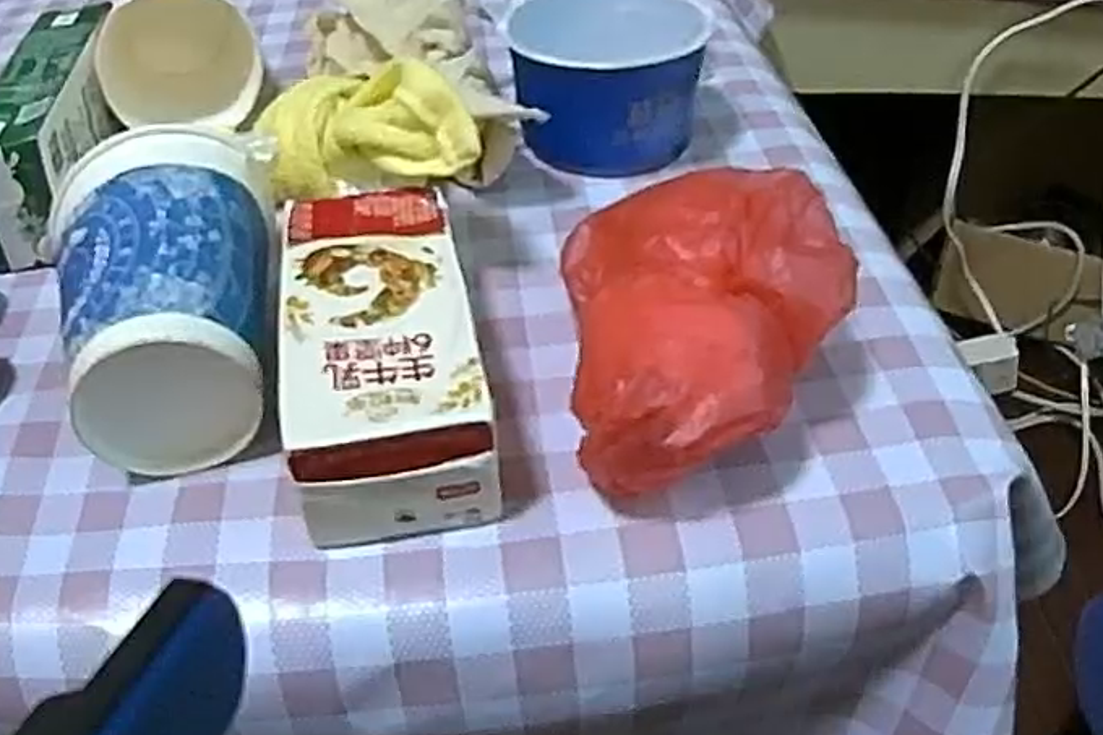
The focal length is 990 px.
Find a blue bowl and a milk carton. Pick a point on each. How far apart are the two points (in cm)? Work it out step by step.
Blue bowl: pixel (609, 75), depth ≈ 34.1 cm
Milk carton: pixel (385, 361), depth ≈ 24.1 cm
Gap in the image plane ≈ 10.7 cm
Depth gap = 34.1 - 24.1 = 10.0 cm
Total distance = √(gap in the image plane² + depth gap²) = √(10.7² + 10.0²) = 14.6 cm
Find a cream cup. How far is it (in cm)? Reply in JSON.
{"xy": [187, 57], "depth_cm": 37.6}
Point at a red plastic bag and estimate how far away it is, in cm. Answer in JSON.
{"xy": [696, 317], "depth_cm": 23.7}
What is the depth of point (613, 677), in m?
0.236
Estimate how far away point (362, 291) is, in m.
0.263
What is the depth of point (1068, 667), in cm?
69.1
